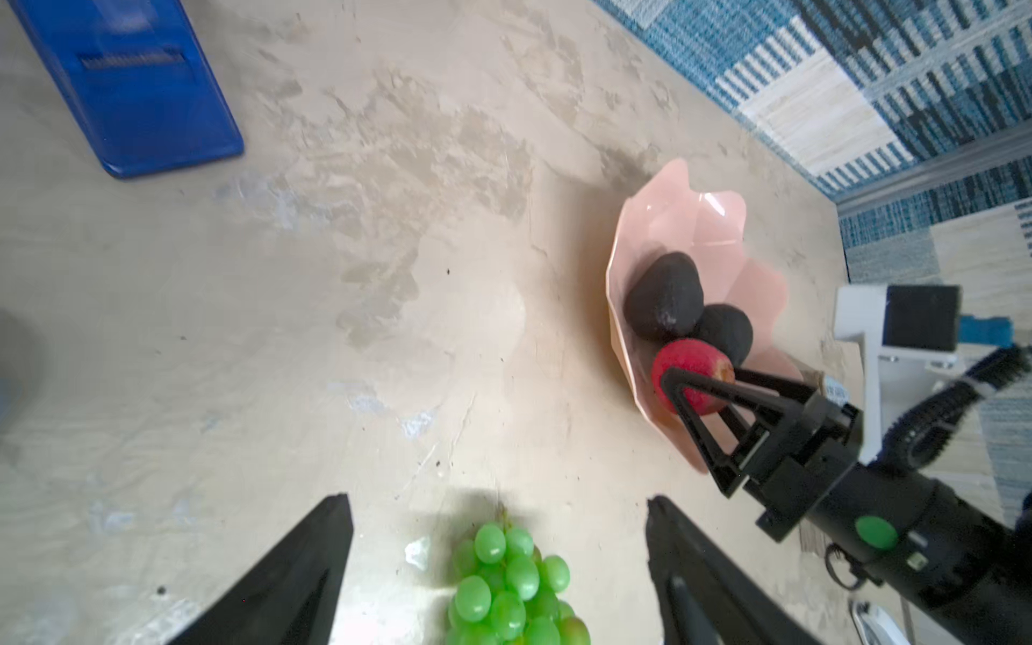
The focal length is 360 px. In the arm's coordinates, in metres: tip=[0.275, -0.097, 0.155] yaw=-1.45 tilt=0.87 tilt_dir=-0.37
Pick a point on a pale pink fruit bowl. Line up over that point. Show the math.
Pale pink fruit bowl: pixel (672, 218)
Where the gripper would land: (376, 466)
Error right in the picture ≈ 0.256 m
Error up in the picture ≈ 0.204 m
Picture right, in the arm's axes = (cos(yaw), sin(yaw)) = (cos(-1.45), sin(-1.45)) = (0.121, -0.993)
Picture up, in the arm's axes = (-sin(yaw), cos(yaw)) = (0.993, 0.121)
Move = error right · picture right + error up · picture up = 0.256 · (0.121, -0.993) + 0.204 · (0.993, 0.121) = (0.234, -0.230) m
New position = tip + move = (0.275, -0.097) + (0.234, -0.230) = (0.509, -0.327) m
Length of the move = √(0.234² + (-0.230)²) = 0.328 m
Lined up before moving (within 0.02 m)? 0.328 ≥ 0.02, so no
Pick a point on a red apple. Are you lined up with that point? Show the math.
Red apple: pixel (689, 355)
Where the gripper would land: (376, 466)
Error right in the picture ≈ 0.211 m
Error up in the picture ≈ 0.068 m
Picture right, in the arm's axes = (cos(yaw), sin(yaw)) = (cos(-1.45), sin(-1.45)) = (0.121, -0.993)
Picture up, in the arm's axes = (-sin(yaw), cos(yaw)) = (0.993, 0.121)
Move = error right · picture right + error up · picture up = 0.211 · (0.121, -0.993) + 0.068 · (0.993, 0.121) = (0.093, -0.201) m
New position = tip + move = (0.275, -0.097) + (0.093, -0.201) = (0.368, -0.298) m
Length of the move = √(0.093² + (-0.201)²) = 0.221 m
Lined up (within 0.02 m)? 0.221 ≥ 0.02, so no
